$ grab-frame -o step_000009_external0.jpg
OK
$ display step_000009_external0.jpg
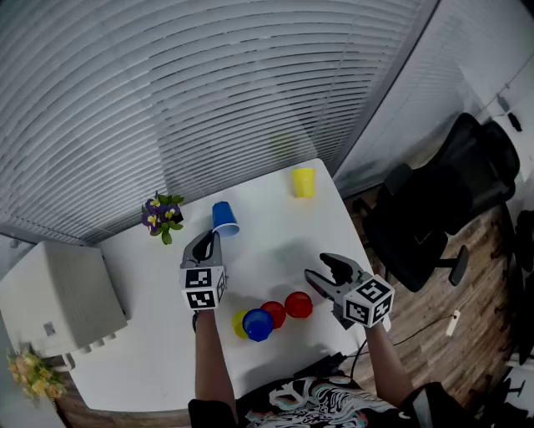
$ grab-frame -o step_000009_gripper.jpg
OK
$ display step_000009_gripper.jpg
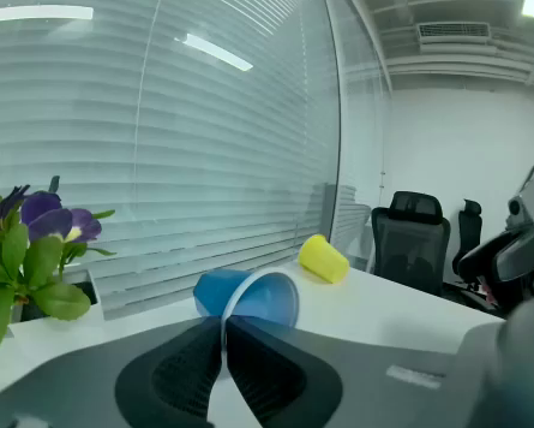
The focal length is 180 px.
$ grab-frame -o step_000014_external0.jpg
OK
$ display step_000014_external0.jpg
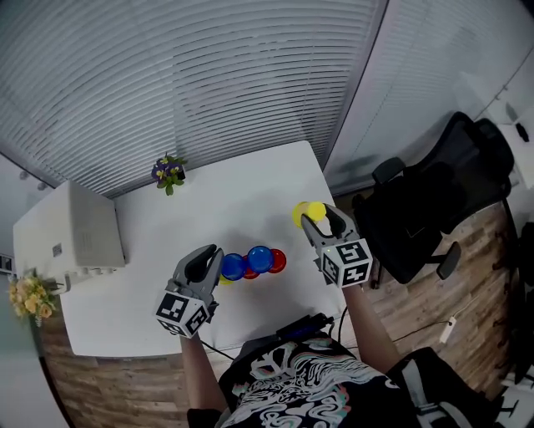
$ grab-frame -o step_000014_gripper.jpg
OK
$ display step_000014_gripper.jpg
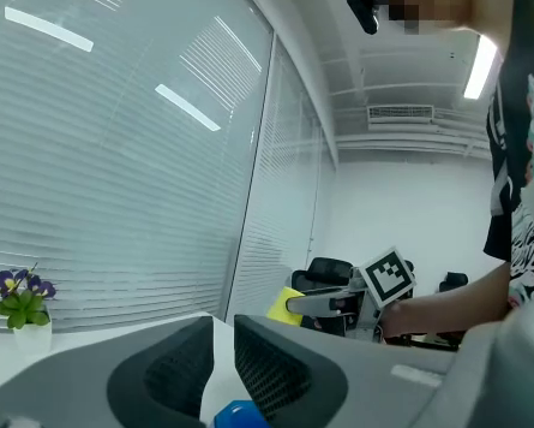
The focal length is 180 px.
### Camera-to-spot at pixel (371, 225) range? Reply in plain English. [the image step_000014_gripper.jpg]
It's about 251.4 cm away.

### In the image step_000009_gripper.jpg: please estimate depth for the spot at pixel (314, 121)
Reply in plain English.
That's 45.4 cm.

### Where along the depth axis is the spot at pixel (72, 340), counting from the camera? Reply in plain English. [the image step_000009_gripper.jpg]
It's 6.0 cm away.

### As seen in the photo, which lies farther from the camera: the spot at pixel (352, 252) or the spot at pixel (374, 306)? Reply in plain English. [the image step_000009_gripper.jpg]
Looks like the spot at pixel (352, 252).

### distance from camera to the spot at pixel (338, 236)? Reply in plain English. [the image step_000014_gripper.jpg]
Somewhere near 263.5 cm.

